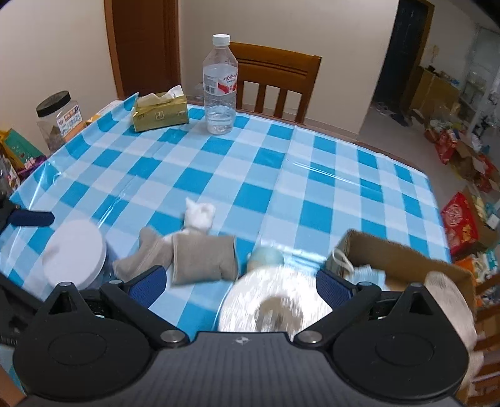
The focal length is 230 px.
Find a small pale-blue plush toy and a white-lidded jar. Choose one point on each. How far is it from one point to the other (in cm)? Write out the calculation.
Small pale-blue plush toy: at (266, 256), depth ≈ 26.7 cm
White-lidded jar: at (74, 254), depth ≈ 21.7 cm
Difference across the image ≈ 22.3 cm
Depth difference = 26.7 − 21.7 = 5.0 cm
Distance = √(difference across the image² + depth difference²) = √(22.3² + 5.0²) = 22.9 cm
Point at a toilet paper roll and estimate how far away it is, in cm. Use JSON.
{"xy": [275, 300], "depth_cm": 18.0}
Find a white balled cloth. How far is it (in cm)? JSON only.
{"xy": [200, 215], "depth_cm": 30.8}
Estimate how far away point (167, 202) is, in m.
0.36
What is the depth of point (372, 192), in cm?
40.7
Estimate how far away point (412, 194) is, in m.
0.42
